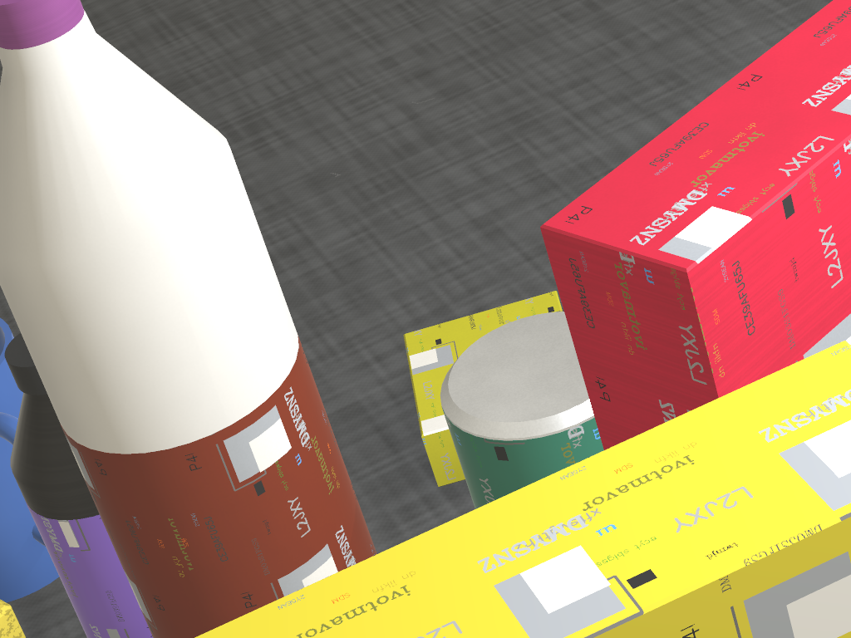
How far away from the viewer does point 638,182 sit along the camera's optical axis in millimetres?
760

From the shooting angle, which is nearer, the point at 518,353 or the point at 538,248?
the point at 518,353

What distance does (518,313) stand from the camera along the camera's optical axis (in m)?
1.068

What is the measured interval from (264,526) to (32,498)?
120 mm

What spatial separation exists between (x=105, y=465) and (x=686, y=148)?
0.226m

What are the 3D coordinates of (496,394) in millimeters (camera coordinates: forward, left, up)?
(877, -25, -27)

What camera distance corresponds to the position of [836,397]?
1.763 feet

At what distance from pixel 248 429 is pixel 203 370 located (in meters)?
0.031

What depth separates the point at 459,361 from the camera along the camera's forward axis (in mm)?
900

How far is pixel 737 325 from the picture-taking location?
735 mm

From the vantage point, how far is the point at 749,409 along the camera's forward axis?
542 millimetres

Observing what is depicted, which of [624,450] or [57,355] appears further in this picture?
[57,355]

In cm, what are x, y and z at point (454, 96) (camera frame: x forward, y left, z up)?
(131.1, -1.5, 11.8)

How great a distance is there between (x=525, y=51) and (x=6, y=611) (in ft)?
1.621

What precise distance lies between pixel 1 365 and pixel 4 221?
0.724 feet

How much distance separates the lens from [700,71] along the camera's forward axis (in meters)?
1.261

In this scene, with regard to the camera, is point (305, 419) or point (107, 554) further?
point (107, 554)

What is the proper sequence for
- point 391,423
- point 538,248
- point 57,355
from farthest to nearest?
1. point 538,248
2. point 391,423
3. point 57,355

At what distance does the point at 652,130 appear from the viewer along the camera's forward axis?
4.018 feet

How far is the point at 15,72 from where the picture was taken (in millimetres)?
779

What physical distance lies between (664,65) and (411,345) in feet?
0.930

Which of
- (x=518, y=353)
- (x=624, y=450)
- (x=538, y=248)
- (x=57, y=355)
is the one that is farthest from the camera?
(x=538, y=248)

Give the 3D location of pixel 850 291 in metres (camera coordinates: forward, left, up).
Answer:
(0.769, -0.133, 0.009)
